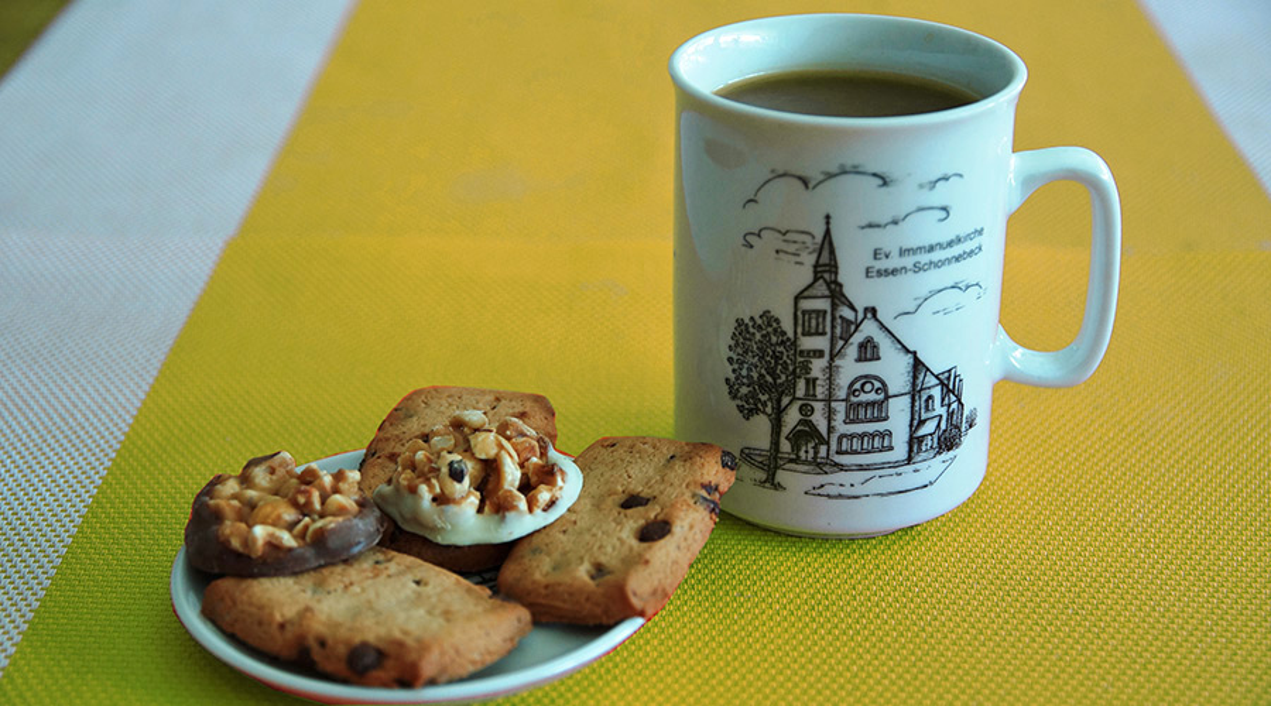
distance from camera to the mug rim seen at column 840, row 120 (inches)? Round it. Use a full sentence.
Relative to the camera, the mug rim seen at column 840, row 120 sits at a depth of 16 inches.

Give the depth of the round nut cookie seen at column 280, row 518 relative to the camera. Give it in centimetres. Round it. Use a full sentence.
Measured from the camera, the round nut cookie seen at column 280, row 518 is 40 centimetres away.

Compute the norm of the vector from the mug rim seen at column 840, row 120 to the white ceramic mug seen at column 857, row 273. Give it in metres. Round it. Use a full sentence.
The white ceramic mug seen at column 857, row 273 lies at a distance from the mug rim seen at column 840, row 120 of about 0.04 metres.

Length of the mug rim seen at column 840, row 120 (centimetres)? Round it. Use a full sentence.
The estimated length of the mug rim seen at column 840, row 120 is 8 centimetres.

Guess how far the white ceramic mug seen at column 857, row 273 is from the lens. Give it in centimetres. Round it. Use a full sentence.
The white ceramic mug seen at column 857, row 273 appears at a camera distance of 42 centimetres.

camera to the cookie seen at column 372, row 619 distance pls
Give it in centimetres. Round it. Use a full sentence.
The depth of the cookie seen at column 372, row 619 is 38 centimetres.

